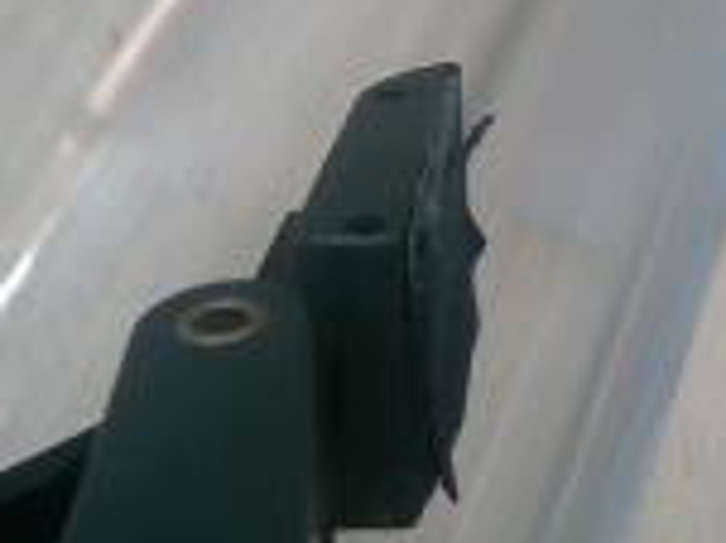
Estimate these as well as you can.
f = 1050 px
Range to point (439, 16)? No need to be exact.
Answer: 21 cm
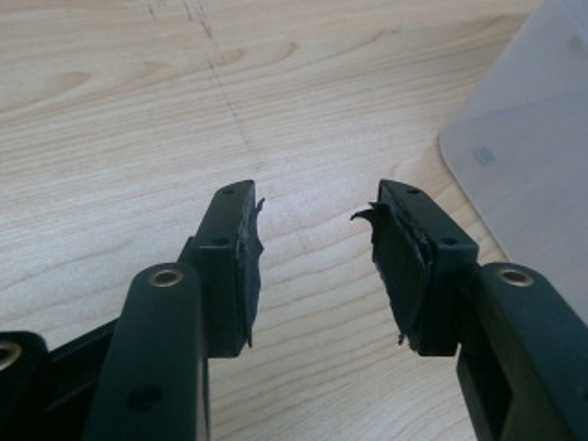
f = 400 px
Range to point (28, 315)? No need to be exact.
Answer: 14 cm
